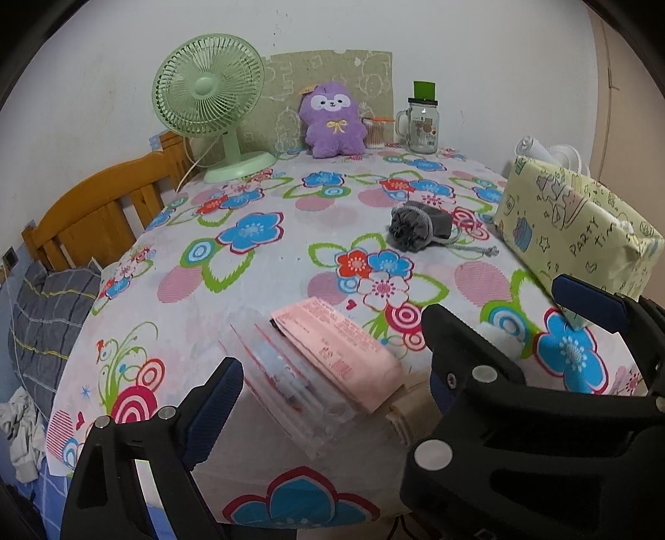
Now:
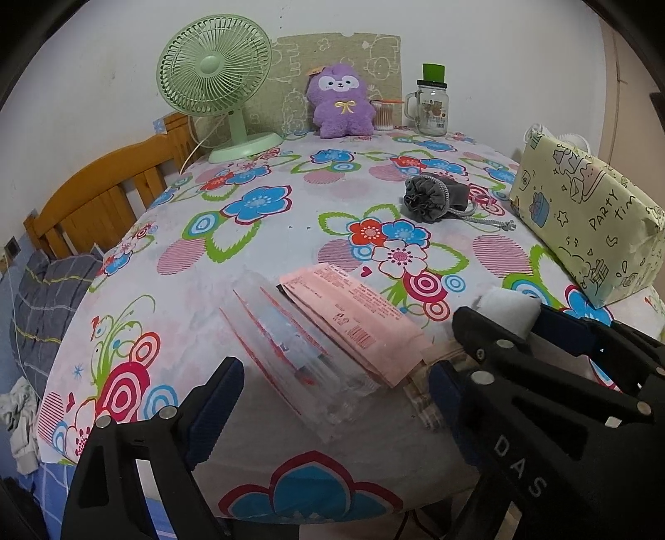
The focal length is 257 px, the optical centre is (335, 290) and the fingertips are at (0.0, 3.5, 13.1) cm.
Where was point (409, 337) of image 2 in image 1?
[387, 369]
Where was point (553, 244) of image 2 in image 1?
[535, 268]
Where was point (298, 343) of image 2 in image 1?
[288, 375]
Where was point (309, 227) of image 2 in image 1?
[299, 259]
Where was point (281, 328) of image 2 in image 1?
[273, 361]
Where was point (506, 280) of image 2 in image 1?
[484, 308]
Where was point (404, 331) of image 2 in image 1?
[382, 363]
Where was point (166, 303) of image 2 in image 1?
[168, 331]
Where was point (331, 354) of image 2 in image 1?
[316, 385]
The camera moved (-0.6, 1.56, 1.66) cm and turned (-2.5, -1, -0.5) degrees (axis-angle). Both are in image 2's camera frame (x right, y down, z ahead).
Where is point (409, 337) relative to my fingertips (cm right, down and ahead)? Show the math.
Match in image 1: (387, 369)
Lens distortion: too large to triangulate
Estimated depth ≈ 12.8 cm
Right of the camera ≈ 3.9 cm
Down from the camera ≈ 2.5 cm
Offset = (right, down, depth) - fingertips = (3.9, 2.5, 12.8) - (0.0, 3.5, 13.1) = (3.9, -1.0, -0.3) cm
Between the fingers? maybe
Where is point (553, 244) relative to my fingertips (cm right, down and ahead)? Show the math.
Match in image 1: (535, 268)
Lens distortion: too large to triangulate
Estimated depth ≈ 17.5 cm
Right of the camera ≈ 20.8 cm
Down from the camera ≈ -4.4 cm
Offset = (right, down, depth) - fingertips = (20.8, -4.4, 17.5) - (0.0, 3.5, 13.1) = (20.8, -7.9, 4.4) cm
Between the fingers? no
